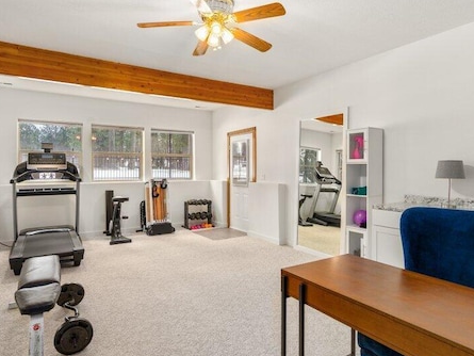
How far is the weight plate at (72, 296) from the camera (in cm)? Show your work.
Endpoints: (59, 295), (84, 295)
True size ≈ 24.0 cm
Apparent size = 84 - 59 = 25 px
Focal length ≈ 310 px
Depth = focal length · true size / apparent size = 310 · 24.0 / 25 = 297.6 cm
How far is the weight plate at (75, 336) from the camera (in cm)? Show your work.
Endpoints: (54, 336), (93, 336)
True size ≈ 28.5 cm
Apparent size = 93 - 54 = 39 px
Depth = focal length · true size / apparent size = 310 · 28.5 / 39 = 226.5 cm
